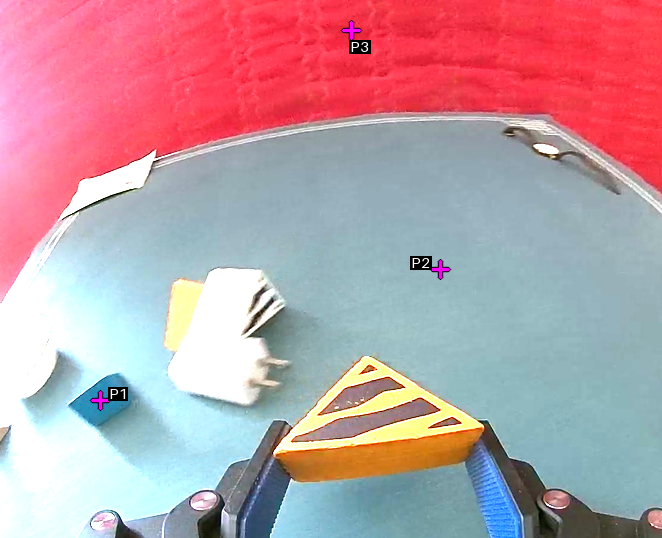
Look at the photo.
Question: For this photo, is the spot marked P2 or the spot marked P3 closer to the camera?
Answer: the spot marked P2

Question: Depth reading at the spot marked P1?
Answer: about 6in

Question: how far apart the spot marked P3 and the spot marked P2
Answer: about 16in

